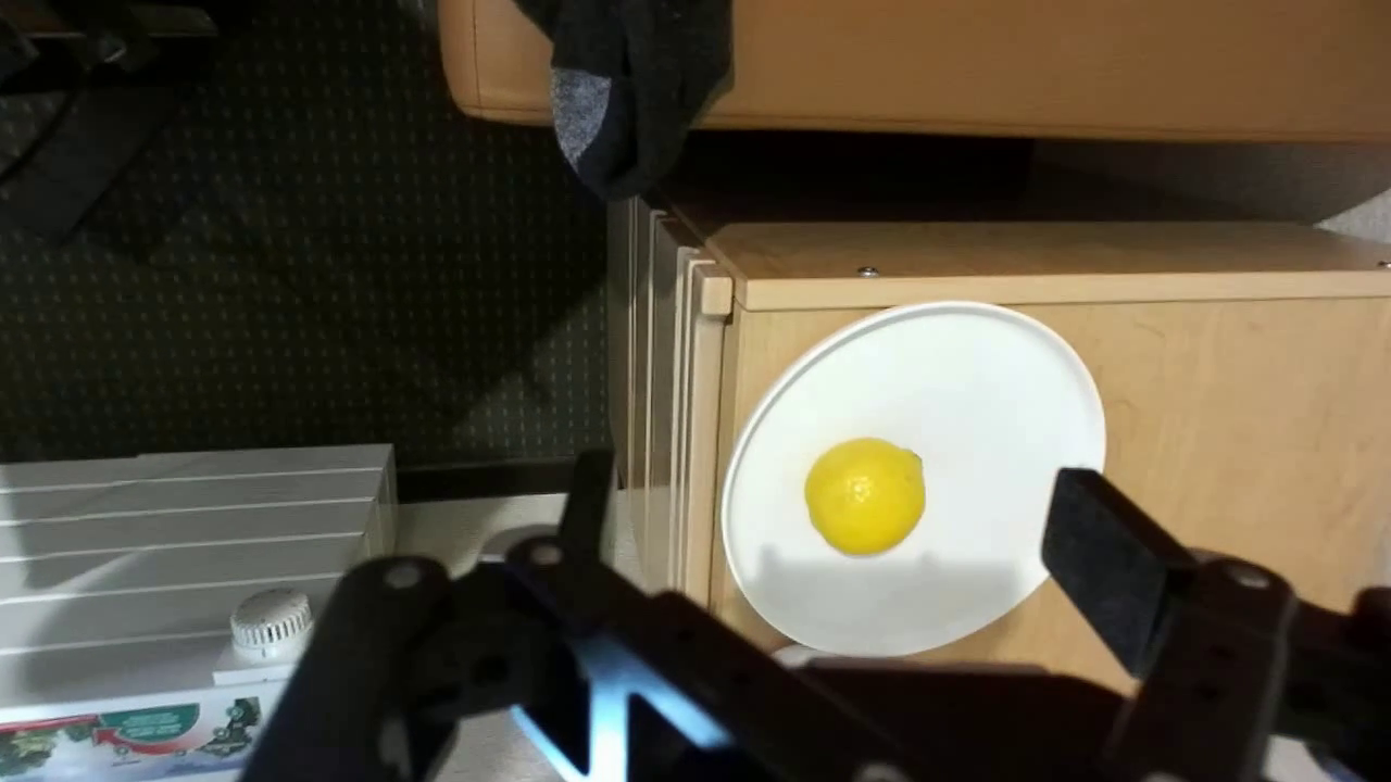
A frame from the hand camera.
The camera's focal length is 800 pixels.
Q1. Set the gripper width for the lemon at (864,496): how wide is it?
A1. 7.2 centimeters.

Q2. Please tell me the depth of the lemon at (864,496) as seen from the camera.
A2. 46.4 centimeters.

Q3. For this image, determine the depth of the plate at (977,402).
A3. 51.8 centimeters.

